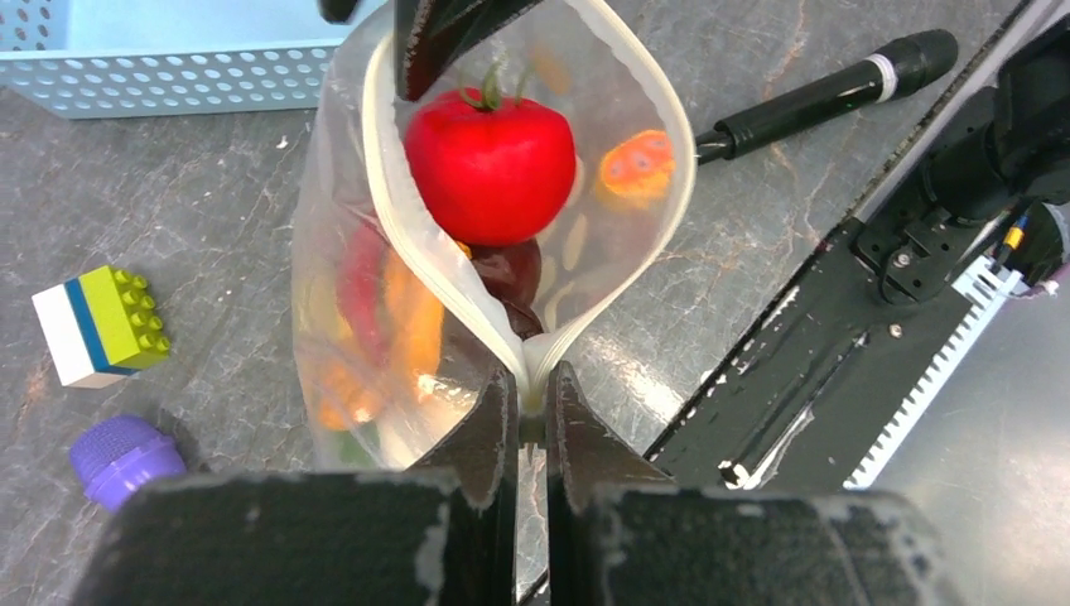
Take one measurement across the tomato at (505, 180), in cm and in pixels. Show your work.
Actual size ~ 7.2 cm
Endpoints: (459, 89), (533, 235)
Size in the image = sqrt((533 - 459)**2 + (235 - 89)**2) = 164 px
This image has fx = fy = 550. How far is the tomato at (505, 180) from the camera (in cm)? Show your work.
Depth = focal length * actual size / size in the image = 550 * 7.2 / 164 = 24.1 cm
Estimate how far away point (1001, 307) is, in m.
0.418
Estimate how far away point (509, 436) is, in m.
0.094
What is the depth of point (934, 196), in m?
0.414
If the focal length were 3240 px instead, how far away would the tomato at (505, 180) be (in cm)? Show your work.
Depth = focal length * actual size / size in the image = 3240 * 7.2 / 164 = 142.2 cm
